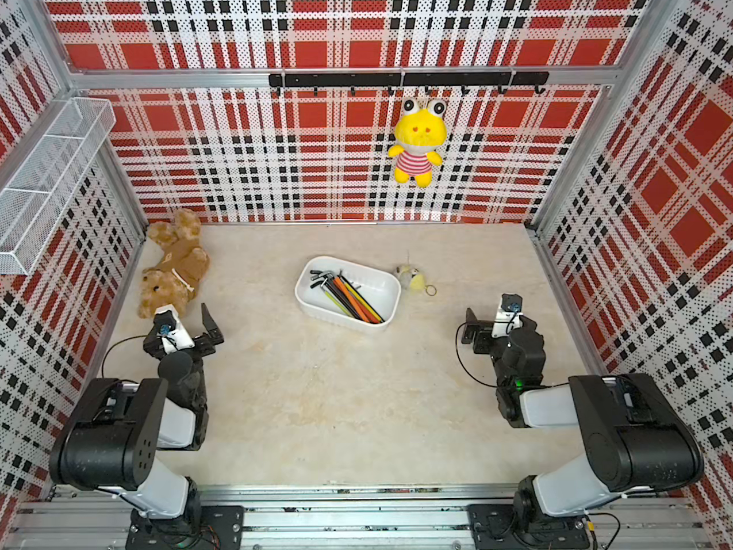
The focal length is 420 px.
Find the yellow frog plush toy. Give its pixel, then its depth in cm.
(419, 129), 93.0 cm
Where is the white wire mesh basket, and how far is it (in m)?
(8, 240), 0.695 m
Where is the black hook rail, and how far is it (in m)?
(390, 80), 0.905 m
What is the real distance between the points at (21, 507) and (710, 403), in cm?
125.1
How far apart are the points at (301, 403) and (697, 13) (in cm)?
104.5
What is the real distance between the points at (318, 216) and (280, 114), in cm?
36.0
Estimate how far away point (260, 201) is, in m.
1.25
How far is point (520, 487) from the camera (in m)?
0.70
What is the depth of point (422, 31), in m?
0.86
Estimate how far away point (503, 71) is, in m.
0.91
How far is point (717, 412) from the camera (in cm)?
72.3
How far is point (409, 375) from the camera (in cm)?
94.4
